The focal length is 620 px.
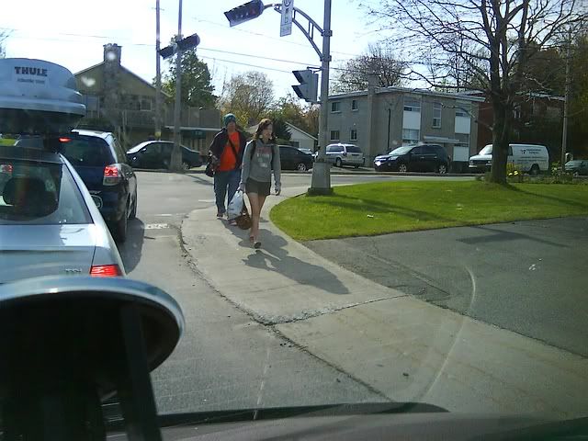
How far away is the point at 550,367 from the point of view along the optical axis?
465 centimetres

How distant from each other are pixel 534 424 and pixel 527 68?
14698mm

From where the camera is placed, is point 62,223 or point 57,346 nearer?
point 57,346

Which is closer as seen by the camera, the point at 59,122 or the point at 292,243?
the point at 59,122

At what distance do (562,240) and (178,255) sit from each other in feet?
18.8

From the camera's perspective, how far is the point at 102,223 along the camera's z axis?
4.11 metres

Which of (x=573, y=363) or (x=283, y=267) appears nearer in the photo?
(x=573, y=363)

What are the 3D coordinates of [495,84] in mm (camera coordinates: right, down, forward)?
(5189, -3487, 15922)

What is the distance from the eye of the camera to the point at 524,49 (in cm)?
1498

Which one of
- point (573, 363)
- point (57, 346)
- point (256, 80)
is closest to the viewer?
point (57, 346)

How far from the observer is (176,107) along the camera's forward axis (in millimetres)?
28922

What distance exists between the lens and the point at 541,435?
7.18ft

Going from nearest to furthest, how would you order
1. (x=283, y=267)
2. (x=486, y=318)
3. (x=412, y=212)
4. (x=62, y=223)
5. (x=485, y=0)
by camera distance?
(x=62, y=223)
(x=486, y=318)
(x=283, y=267)
(x=412, y=212)
(x=485, y=0)

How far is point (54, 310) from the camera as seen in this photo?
170cm

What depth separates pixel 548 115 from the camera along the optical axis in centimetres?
4288

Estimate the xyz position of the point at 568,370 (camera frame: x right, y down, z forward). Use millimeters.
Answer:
(2036, 1115, 4594)

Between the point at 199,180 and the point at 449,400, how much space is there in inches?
711

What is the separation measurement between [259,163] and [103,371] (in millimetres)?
7002

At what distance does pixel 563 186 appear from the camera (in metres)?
19.9

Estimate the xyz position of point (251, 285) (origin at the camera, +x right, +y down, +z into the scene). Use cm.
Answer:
(-47, 72, 684)

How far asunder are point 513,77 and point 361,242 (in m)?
8.68

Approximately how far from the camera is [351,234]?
30.7 ft

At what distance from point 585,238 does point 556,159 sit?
135 feet
